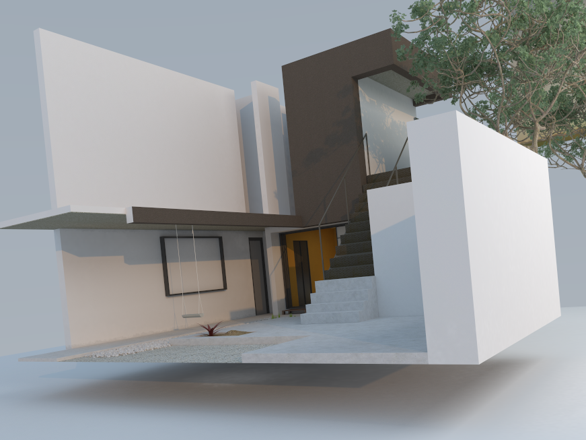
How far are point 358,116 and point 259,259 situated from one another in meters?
4.63

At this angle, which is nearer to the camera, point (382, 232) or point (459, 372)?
point (459, 372)

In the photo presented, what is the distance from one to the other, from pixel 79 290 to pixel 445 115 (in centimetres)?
772

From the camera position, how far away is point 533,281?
25.2ft

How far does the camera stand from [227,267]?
47.3ft

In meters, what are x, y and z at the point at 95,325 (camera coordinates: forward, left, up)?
(10.98, 3.73, -1.97)

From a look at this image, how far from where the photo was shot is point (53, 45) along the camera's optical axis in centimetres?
1120

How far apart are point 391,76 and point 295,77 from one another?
220 centimetres

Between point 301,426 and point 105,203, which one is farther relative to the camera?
point 105,203

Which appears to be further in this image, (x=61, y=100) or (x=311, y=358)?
(x=61, y=100)

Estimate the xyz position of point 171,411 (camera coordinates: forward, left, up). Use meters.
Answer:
(7.55, 1.59, -2.51)

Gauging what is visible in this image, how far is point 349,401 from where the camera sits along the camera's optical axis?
23.7ft

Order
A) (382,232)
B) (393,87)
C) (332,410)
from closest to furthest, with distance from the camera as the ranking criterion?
(332,410) → (382,232) → (393,87)

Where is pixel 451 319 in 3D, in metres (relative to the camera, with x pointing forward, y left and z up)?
(5.62, -1.50, -0.94)

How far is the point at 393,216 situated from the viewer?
406 inches

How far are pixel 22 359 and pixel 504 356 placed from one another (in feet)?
25.9

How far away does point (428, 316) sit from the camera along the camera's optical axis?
574 centimetres

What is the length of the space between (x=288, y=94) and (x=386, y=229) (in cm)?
514

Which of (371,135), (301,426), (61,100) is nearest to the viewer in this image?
(301,426)

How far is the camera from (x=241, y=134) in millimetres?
16330

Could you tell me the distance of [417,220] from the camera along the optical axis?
5.84 metres

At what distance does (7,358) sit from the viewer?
674 inches

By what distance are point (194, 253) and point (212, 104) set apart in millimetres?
3795
